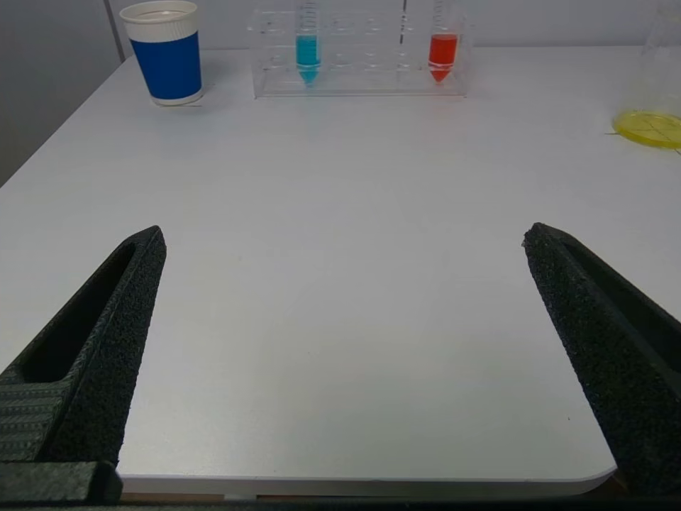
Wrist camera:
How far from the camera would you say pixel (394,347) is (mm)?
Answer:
262 mm.
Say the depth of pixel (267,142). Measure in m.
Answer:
0.437 m.
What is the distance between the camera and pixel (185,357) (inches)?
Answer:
10.0 in.
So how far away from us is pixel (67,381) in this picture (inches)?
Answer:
2.8 in.
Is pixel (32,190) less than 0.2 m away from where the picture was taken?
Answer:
No.
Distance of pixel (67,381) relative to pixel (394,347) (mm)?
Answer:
208 mm.
